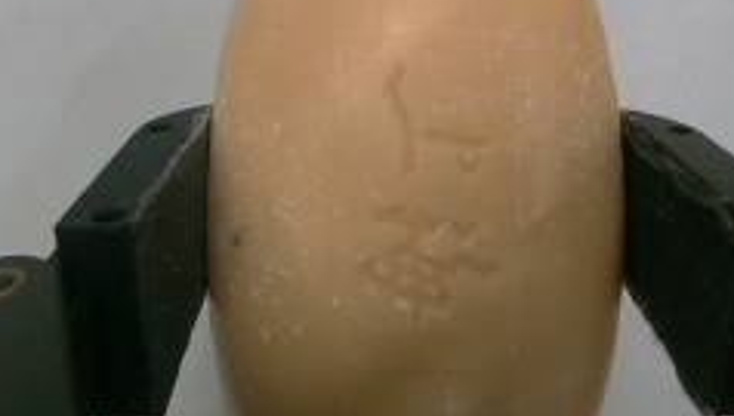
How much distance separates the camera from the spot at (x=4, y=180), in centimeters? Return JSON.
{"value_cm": 15.0}
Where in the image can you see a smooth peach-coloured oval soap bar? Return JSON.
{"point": [417, 211]}
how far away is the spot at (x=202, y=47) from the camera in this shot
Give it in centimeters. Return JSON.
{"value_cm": 15.4}
